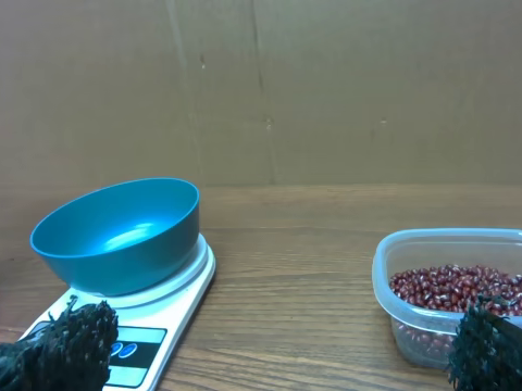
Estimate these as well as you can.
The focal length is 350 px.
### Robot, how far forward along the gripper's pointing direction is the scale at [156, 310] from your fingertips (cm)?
19.3 cm

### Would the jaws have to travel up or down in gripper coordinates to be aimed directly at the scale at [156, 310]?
down

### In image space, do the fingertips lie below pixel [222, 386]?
no

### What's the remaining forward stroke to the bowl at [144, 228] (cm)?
31.3 cm

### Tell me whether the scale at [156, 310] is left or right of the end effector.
left

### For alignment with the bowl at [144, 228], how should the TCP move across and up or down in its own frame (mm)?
left: 186 mm; down: 154 mm

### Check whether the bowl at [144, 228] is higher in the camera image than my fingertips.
yes

